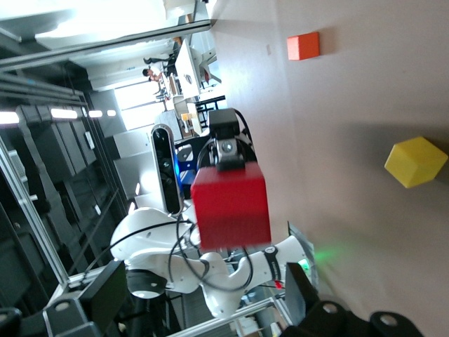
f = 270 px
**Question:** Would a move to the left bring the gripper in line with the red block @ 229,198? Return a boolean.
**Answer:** false

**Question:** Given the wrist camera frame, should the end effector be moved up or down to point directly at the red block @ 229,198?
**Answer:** up

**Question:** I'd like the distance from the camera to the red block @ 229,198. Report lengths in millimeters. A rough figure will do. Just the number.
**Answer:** 228

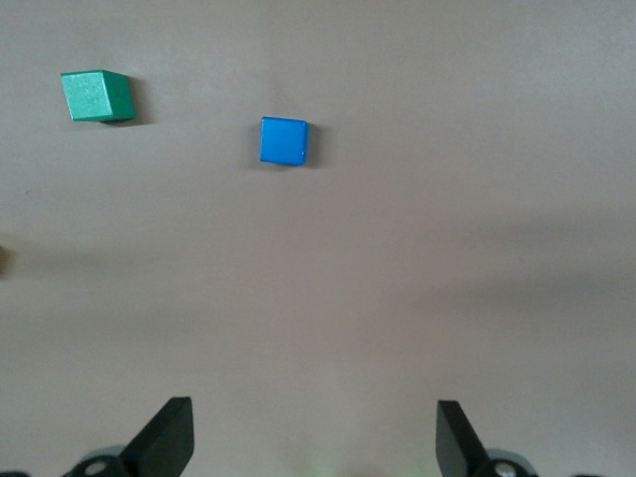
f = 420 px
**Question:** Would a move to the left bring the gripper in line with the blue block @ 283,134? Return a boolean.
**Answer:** true

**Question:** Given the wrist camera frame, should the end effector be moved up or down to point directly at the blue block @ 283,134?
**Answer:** up

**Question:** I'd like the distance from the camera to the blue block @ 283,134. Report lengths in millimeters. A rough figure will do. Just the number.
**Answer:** 460

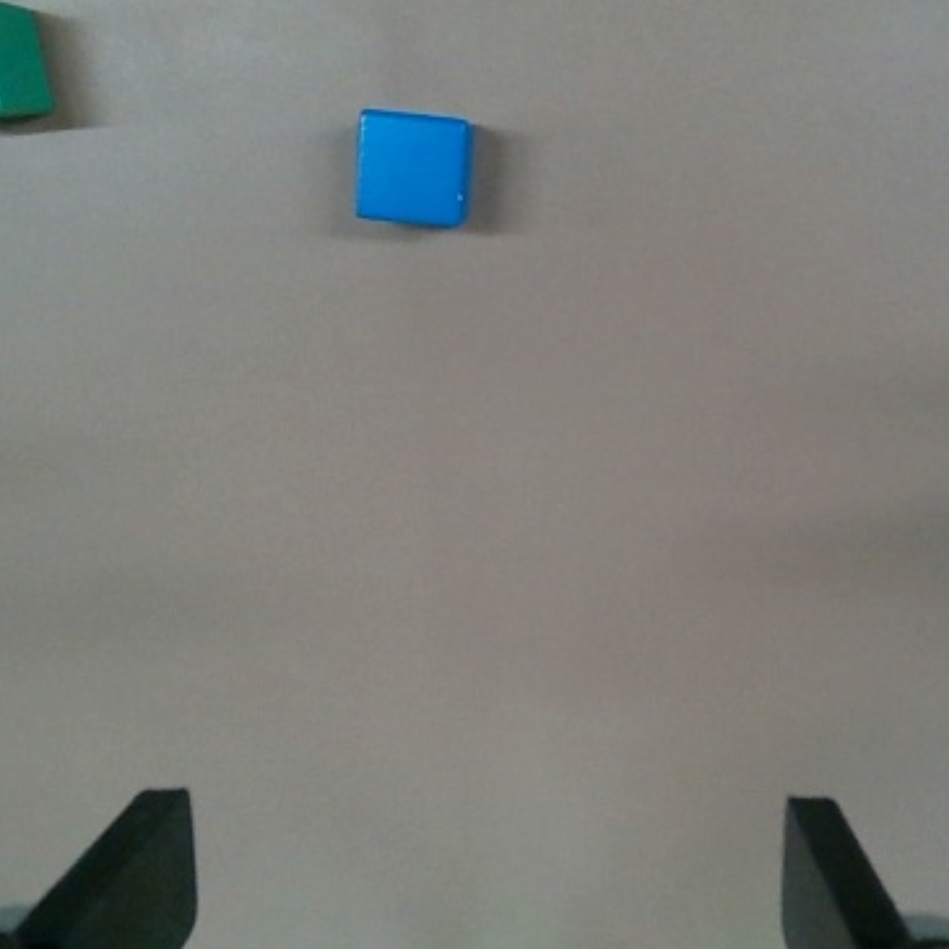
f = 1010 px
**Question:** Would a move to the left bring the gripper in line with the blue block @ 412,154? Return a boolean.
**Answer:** true

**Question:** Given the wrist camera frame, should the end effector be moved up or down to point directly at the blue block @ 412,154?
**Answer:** up

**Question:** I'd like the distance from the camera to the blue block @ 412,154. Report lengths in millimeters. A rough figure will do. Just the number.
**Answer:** 460

